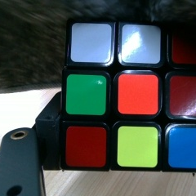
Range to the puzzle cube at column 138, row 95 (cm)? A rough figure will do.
About 7 centimetres.
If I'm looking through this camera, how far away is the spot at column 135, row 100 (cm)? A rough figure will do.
7 centimetres or so.
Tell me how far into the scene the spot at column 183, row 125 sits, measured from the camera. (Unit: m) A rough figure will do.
About 0.07 metres from the camera.
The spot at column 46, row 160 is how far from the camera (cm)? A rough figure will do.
Looks like 8 centimetres.
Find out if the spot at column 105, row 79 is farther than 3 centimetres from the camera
yes
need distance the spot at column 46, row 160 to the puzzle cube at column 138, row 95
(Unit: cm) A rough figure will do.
Best guess: 5 centimetres.
